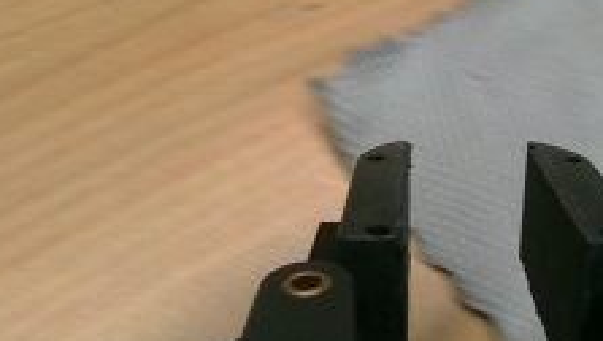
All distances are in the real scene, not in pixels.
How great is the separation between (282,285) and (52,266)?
81mm

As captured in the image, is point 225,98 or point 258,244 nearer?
point 258,244

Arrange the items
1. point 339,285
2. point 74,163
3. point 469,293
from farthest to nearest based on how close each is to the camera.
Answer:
point 74,163
point 469,293
point 339,285

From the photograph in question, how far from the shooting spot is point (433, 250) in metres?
0.14

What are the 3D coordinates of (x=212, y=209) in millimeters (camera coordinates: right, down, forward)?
(-20, 9, 143)

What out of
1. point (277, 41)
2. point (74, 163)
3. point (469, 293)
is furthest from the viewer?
point (277, 41)

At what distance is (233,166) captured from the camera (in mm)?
150

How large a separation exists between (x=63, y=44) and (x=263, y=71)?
0.175 ft

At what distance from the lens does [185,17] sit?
17.8cm

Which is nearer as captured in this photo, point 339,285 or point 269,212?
point 339,285

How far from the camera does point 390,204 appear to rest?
8.2cm

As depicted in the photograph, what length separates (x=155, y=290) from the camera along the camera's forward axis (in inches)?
5.20

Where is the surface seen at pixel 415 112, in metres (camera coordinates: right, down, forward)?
(0.031, -0.016, 0.158)

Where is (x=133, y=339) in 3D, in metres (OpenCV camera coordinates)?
(-0.033, 0.034, 0.127)

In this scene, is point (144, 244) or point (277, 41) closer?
point (144, 244)

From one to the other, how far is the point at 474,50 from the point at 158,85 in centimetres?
9.1

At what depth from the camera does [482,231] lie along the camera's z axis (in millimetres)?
137

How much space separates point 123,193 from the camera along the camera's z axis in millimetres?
145

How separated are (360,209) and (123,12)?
0.12 meters

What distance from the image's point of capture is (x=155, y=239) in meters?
0.14

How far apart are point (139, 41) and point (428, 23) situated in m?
0.08

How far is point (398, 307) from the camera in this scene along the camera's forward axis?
7.7cm
